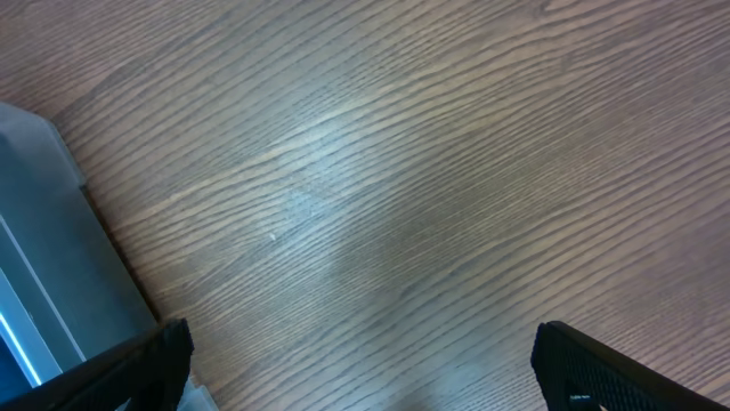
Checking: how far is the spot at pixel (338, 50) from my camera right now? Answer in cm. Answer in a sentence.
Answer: In this image, the depth of the spot at pixel (338, 50) is roughly 32.1 cm.
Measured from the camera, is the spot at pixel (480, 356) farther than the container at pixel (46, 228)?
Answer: Yes.
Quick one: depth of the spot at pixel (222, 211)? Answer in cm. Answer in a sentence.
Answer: Looking through the camera, the spot at pixel (222, 211) is about 32.2 cm away.
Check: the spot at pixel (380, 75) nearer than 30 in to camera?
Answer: Yes.
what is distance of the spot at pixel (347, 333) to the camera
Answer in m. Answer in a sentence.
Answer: The spot at pixel (347, 333) is at a depth of 0.325 m.
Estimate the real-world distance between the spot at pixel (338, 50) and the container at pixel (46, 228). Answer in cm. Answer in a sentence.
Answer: The straight-line distance between the spot at pixel (338, 50) and the container at pixel (46, 228) is 25.5 cm.
